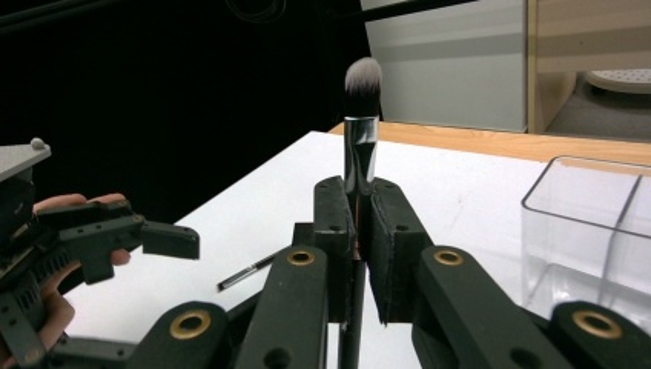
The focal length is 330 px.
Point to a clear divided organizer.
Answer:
[590, 223]

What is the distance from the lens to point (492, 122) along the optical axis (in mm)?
1459

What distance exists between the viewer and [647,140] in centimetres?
122.0

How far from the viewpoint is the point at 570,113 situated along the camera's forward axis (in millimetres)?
1521

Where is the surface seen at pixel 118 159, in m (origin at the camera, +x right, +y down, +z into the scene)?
(-0.687, -0.088, 1.110)

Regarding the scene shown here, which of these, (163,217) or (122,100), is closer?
(122,100)

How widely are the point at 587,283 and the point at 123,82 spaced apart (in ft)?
4.14

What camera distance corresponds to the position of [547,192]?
8.32 inches

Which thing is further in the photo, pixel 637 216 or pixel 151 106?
pixel 151 106

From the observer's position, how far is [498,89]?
53.87 inches

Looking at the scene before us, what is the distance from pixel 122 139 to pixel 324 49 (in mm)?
906

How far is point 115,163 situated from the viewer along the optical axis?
3.635ft

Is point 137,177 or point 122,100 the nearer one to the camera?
point 122,100

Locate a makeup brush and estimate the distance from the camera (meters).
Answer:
(361, 99), 0.089 meters

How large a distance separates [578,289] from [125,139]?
1249 millimetres

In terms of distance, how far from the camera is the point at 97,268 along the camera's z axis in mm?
217

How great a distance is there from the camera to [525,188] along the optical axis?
0.35 meters

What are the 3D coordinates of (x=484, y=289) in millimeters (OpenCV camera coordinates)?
(29, 19, 61)

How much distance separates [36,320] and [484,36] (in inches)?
59.49

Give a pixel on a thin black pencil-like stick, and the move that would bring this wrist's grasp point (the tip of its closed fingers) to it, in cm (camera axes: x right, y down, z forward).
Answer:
[251, 271], offset (-9.0, 8.7, 25.5)
